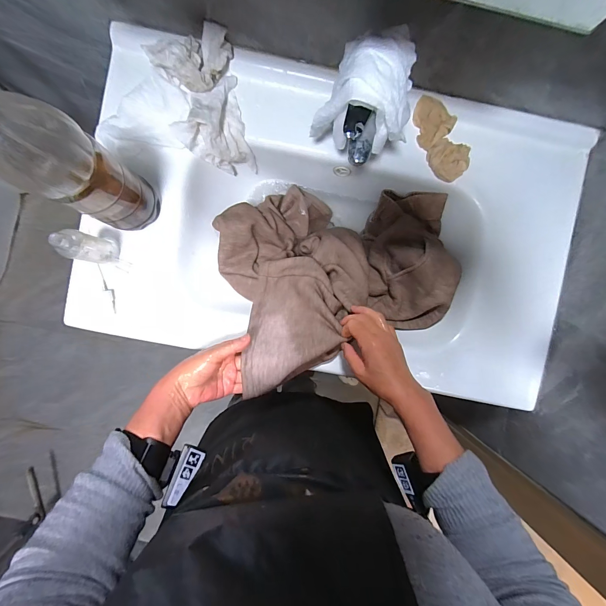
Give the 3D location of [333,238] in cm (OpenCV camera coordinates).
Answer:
(5.4, -11.2, 54.3)

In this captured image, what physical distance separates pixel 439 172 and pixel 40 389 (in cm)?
162.6

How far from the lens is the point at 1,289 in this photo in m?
1.25

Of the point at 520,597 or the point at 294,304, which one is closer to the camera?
the point at 520,597

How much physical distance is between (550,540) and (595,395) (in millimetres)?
225

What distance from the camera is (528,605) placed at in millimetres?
263

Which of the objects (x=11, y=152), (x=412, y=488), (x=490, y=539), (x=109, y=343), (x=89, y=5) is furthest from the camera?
(x=109, y=343)

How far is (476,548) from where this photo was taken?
32.1 cm

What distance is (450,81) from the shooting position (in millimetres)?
474

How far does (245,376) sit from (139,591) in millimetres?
287

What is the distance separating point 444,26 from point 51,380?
5.443 feet

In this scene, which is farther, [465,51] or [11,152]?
[465,51]

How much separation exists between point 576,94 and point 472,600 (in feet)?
2.04

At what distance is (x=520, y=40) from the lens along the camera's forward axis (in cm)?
37.9

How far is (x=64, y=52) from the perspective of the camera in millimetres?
586

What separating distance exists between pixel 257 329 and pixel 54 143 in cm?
31.8

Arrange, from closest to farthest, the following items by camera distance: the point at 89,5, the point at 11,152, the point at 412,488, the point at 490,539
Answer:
the point at 11,152
the point at 490,539
the point at 412,488
the point at 89,5

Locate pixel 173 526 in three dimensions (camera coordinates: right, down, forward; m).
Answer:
(-0.094, 0.163, 0.227)

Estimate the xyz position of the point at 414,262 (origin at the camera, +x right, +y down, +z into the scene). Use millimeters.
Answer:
(186, -68, 517)

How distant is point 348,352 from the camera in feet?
1.52

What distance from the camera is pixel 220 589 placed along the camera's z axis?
16.0 cm

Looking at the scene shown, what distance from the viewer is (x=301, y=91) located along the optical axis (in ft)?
1.62

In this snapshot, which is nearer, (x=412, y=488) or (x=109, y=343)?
(x=412, y=488)
